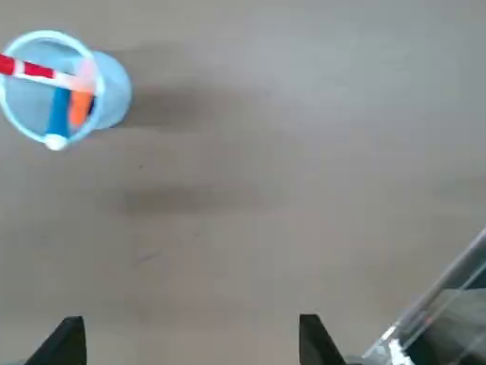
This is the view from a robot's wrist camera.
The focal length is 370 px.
Q: left or right for the rack at <460, 282>
A: right
Q: does the book at <478, 312> fall within 30 cm of gripper tips
Reply YES or NO.
A: NO
Q: Along the viewing direction, how far away is the rack at <460, 282> in cm? A rough figure will do.
A: about 40 cm
